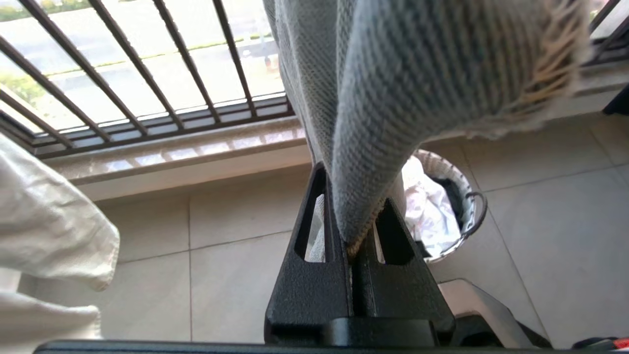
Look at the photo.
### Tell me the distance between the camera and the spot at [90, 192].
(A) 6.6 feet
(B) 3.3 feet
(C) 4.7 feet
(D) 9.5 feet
(C) 4.7 feet

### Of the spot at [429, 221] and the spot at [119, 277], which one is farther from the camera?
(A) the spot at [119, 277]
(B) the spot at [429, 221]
(A) the spot at [119, 277]

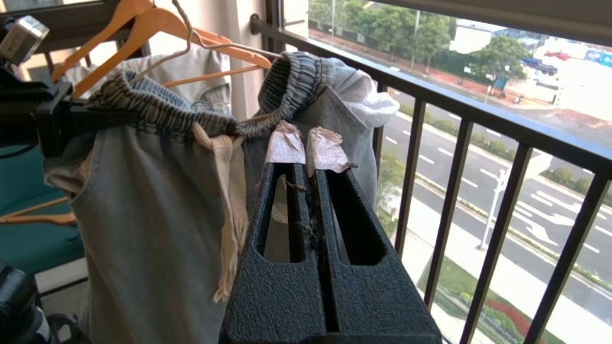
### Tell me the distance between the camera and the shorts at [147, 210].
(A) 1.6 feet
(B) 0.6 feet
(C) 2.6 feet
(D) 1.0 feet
(A) 1.6 feet

